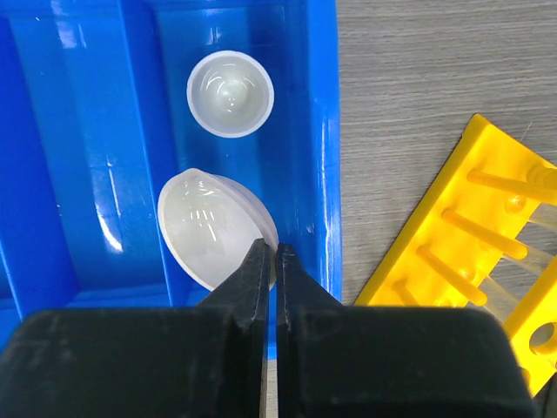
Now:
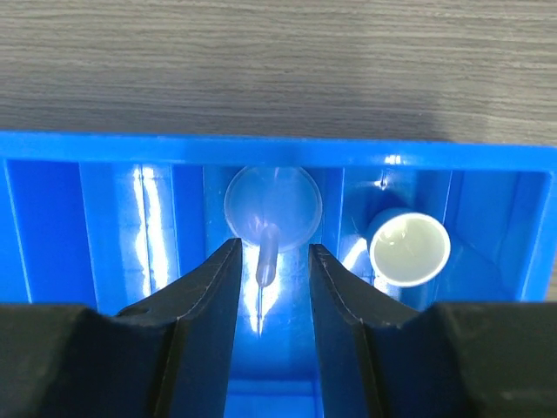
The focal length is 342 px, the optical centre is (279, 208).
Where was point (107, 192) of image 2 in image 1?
out of view
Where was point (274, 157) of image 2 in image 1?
out of view
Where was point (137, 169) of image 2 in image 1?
out of view
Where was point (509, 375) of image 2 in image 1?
on the gripper
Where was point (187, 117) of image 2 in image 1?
out of view
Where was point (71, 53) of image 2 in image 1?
out of view
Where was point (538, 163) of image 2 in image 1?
out of view
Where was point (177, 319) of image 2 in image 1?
on the gripper
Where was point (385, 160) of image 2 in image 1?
out of view
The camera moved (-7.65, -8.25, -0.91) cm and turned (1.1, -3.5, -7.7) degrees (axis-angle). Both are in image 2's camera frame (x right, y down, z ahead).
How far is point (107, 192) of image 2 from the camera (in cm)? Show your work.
Match in image 1: out of view, so can't triangulate
Depth ~ 22.6 cm
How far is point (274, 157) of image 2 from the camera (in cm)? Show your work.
Match in image 1: out of view, so can't triangulate
Depth ~ 13.7 cm
